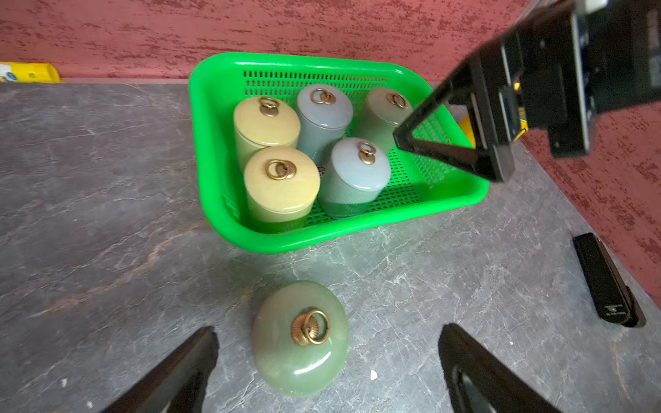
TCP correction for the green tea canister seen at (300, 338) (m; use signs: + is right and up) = -0.02, -0.08
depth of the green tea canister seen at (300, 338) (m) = 0.18
